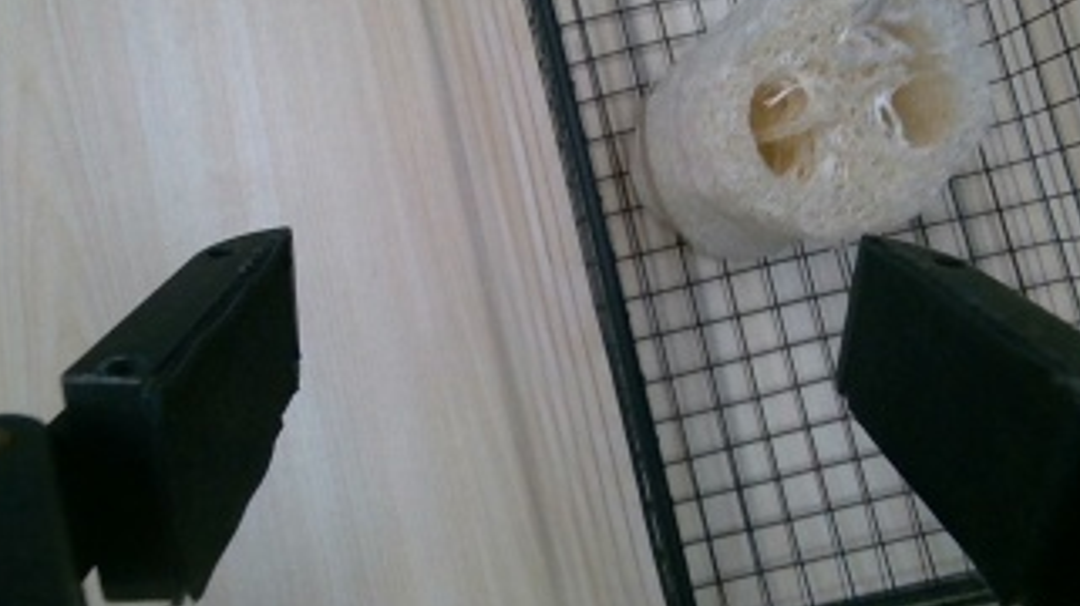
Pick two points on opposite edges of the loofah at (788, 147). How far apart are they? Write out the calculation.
Physical size ≈ 8.0 cm
Opposite edges: (690, 240), (944, 0)
Apparent size = √((944 − 690)² + (240 − 0)²) = 349 px
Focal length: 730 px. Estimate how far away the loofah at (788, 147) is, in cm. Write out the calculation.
Distance = focal length × physical size ÷ apparent size = 730 × 8.0 ÷ 349 = 16.7 cm
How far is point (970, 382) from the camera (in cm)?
7.3
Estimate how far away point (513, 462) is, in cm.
23.4
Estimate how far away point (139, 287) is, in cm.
24.3
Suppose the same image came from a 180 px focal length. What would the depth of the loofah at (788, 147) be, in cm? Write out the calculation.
Distance = focal length × physical size ÷ apparent size = 180 × 8.0 ÷ 349 = 4.1 cm
